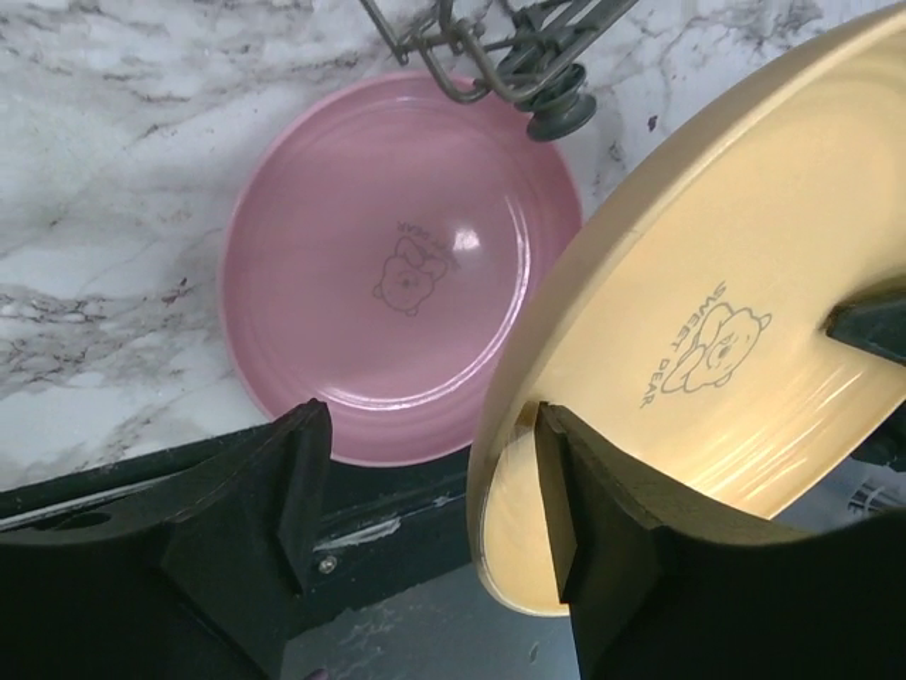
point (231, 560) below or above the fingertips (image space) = Below.
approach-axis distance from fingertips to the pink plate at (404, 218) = 150 mm.
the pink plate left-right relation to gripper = Left.
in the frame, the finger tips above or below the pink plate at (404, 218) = Below.
